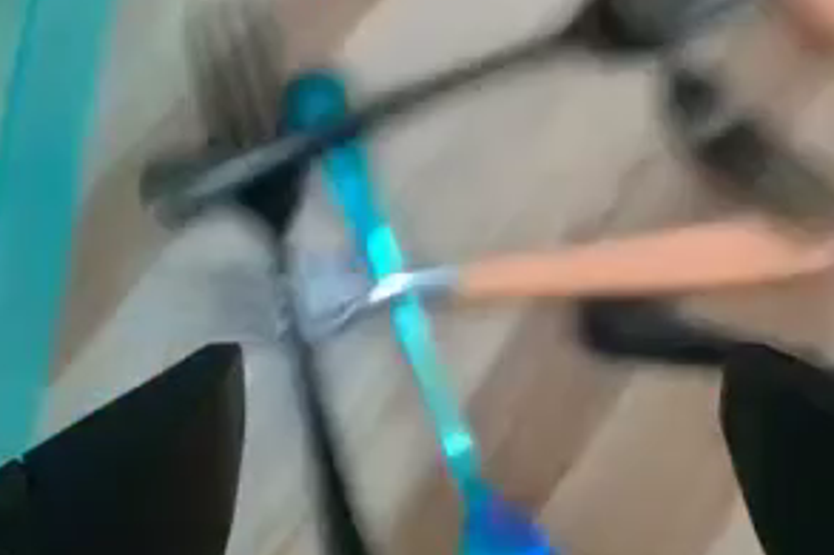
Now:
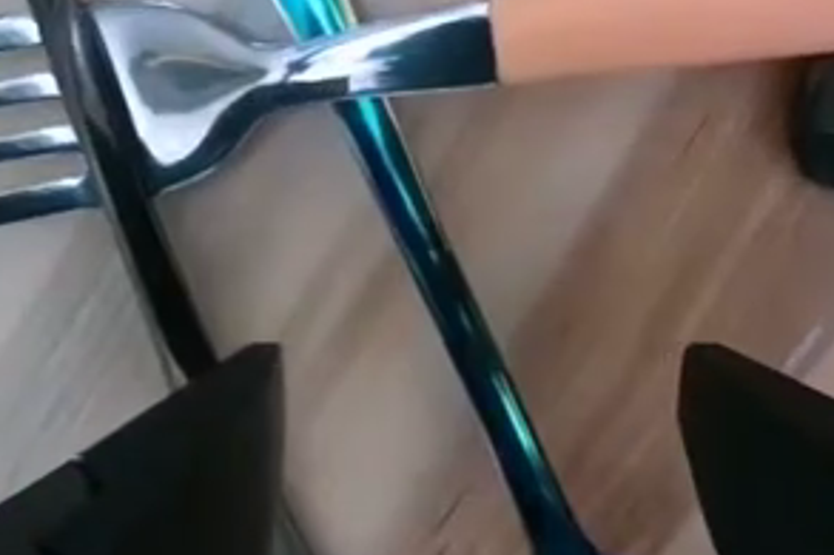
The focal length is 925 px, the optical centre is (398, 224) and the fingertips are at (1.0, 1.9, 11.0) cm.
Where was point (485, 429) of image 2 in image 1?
[447, 451]
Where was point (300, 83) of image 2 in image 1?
[380, 292]
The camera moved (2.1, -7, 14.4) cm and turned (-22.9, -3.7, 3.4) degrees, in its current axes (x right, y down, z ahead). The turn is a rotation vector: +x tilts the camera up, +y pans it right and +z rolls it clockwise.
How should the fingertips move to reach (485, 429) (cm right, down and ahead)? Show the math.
Same point in image 1: (447, 451)
Lens distortion: small
Corrected for the turn = (447, 451) rotated by (22.9, 3.7, -3.4) degrees = (509, 71)
Shift in y = 71 - 429 = -358 px
Pixels from centre = 71 - 224 = -153 px
Depth = (focal length * move down - pixels from centre * move ahead) / shift = (925 * (-7) - (-153) * 14.4) / (-358) = (-6475 - (-2203.2)) / (-358) = -4271.8 / (-358) = 11.9 cm
Right of the camera = (x - centre x) * depth / focal length = (485 - 398) * 11.9 / 925 = 1.1 cm
Down from the camera = (y - centre y) * depth / focal length = (429 - 224) * 11.9 / 925 = 2.6 cm
Offset = (right, down, depth) - fingertips = (1.1, 2.6, 11.9) - (1.0, 1.9, 11.0) = (0.1, 0.7, 0.9) cm
Would closing now pinch that exact spot? maybe
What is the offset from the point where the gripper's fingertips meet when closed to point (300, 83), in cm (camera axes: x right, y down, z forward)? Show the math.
Same point in image 1: (380, 292)
Lens distortion: small
Corrected for the turn = (380, 292) rotated by (22.9, 3.7, -3.4) degrees = (434, -90)
Shift in y = -90 - 83 = -173 px
Pixels from centre = -90 - 224 = -314 px
Depth = (focal length * move down - pixels from centre * move ahead) / shift = (925 * (-7) - (-314) * 14.4) / (-173) = (-6475 - (-4521.6)) / (-173) = -1953.4 / (-173) = 11.3 cm
Right of the camera = (x - centre x) * depth / focal length = (300 - 398) * 11.3 / 925 = -1.2 cm
Down from the camera = (y - centre y) * depth / focal length = (83 - 224) * 11.3 / 925 = -1.7 cm
Offset = (right, down, depth) - fingertips = (-1.2, -1.7, 11.3) - (1.0, 1.9, 11.0) = (-2.2, -3.6, 0.3) cm
Would closing now pinch that exact spot? no
